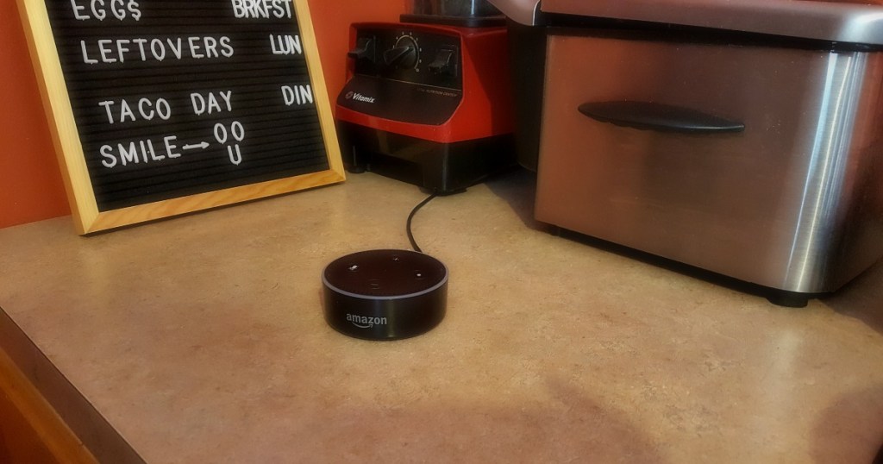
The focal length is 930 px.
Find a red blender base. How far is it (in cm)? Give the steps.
Position in the image: (428, 104)
Edges: (346, 83), (512, 128)
Apparent size = √((512 - 346)² + (128 - 83)²) = 172 px
Actual size ≈ 17.7 cm
Distance = focal length × actual size / apparent size = 930 × 17.7 / 172 = 95.7 cm
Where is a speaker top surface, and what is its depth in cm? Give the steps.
Position in the image: (385, 293)
Edges: (323, 297), (447, 291)
Apparent size = √((447 - 323)² + (297 - 291)²) = 124 px
Actual size ≈ 9.0 cm
Distance = focal length × actual size / apparent size = 930 × 9.0 / 124 = 67.5 cm
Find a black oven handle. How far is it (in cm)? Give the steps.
Position in the image: (659, 117)
Edges: (579, 109), (743, 128)
Apparent size = √((743 - 579)² + (128 - 109)²) = 165 px
Actual size ≈ 13.2 cm
Distance = focal length × actual size / apparent size = 930 × 13.2 / 165 = 74.4 cm
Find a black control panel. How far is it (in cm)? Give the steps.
Position in the image: (409, 57)
Edges: (350, 50), (462, 65)
Apparent size = √((462 - 350)² + (65 - 50)²) = 113 px
Actual size ≈ 11.6 cm
Distance = focal length × actual size / apparent size = 930 × 11.6 / 113 = 95.5 cm
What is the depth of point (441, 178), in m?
0.947
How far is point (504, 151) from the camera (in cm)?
100.6
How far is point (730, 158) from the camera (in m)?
0.720
